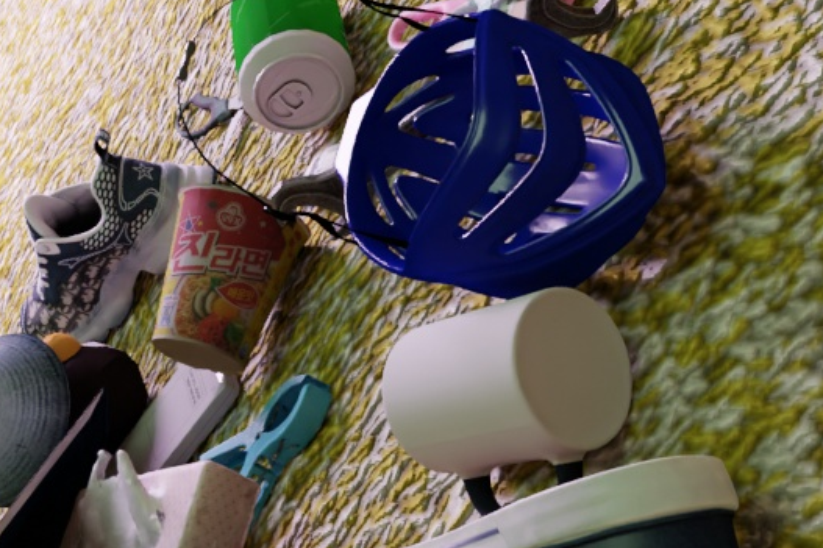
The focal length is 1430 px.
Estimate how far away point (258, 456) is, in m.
0.932
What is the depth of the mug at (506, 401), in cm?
71.0
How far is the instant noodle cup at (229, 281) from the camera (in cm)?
101.0
